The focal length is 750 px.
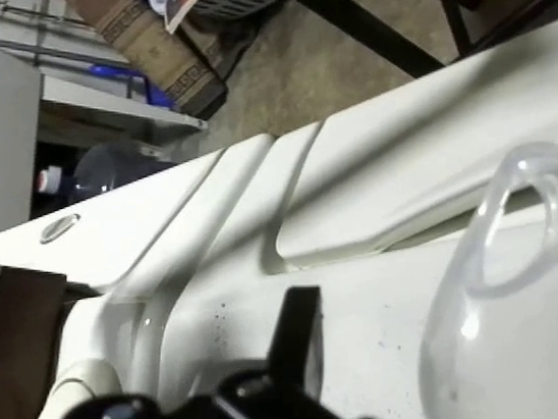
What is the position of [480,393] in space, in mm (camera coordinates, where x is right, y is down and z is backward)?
(77, 70, -277)

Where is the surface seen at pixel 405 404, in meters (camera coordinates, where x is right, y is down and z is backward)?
(0.055, 0.084, -0.317)

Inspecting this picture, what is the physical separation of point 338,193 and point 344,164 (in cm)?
2.8

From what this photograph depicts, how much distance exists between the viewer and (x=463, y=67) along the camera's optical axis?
41.2 centimetres

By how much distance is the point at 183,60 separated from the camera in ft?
9.529

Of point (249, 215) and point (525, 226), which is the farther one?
point (249, 215)

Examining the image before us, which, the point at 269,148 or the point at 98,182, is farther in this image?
the point at 98,182

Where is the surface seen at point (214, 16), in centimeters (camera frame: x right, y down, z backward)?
(-23.0, -71.1, -283.3)

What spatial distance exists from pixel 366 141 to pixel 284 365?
334 mm

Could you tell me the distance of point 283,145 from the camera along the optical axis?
0.567m

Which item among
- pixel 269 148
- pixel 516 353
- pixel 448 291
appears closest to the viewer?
pixel 516 353

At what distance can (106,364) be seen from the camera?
0.568 meters

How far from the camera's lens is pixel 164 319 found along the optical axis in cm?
53.1

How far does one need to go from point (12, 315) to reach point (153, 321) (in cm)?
17.3

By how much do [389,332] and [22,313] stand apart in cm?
42.0

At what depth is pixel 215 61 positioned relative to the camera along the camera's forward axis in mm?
2941

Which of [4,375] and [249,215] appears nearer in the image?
[249,215]

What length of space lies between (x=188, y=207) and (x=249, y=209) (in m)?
0.113

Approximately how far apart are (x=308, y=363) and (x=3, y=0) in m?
3.554

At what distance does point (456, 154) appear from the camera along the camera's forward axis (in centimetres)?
35.8

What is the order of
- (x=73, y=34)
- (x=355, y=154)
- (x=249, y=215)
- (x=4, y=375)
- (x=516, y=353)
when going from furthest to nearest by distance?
1. (x=73, y=34)
2. (x=4, y=375)
3. (x=249, y=215)
4. (x=355, y=154)
5. (x=516, y=353)

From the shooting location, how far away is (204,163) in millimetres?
671

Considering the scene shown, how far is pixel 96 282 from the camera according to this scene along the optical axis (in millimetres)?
681
